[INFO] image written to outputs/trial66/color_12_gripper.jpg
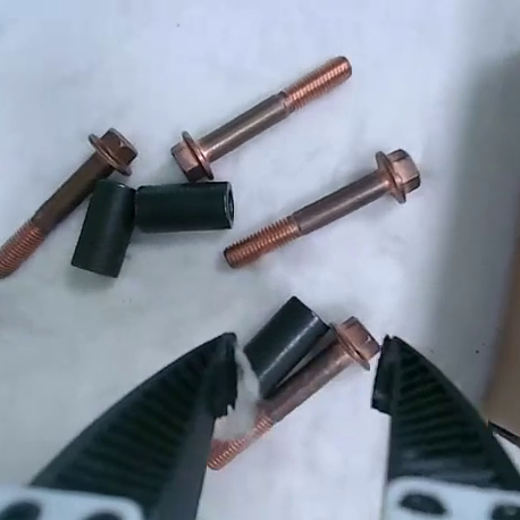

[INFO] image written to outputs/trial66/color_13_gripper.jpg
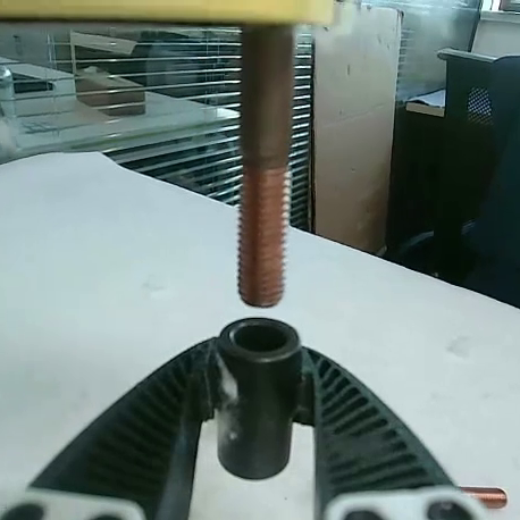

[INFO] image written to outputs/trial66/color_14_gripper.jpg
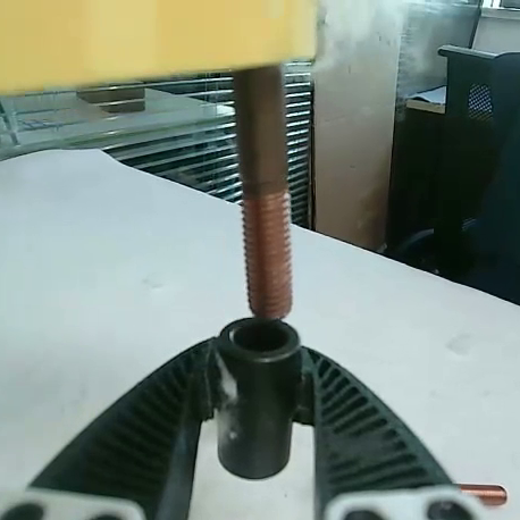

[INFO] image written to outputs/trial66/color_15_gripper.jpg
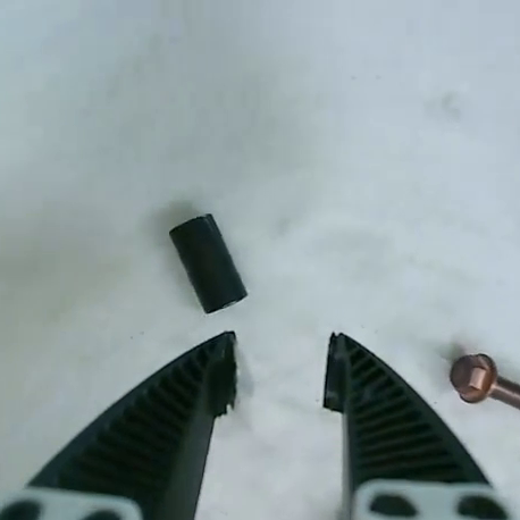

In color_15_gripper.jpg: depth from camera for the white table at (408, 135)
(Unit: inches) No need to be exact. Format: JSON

{"estimate_in": 8}

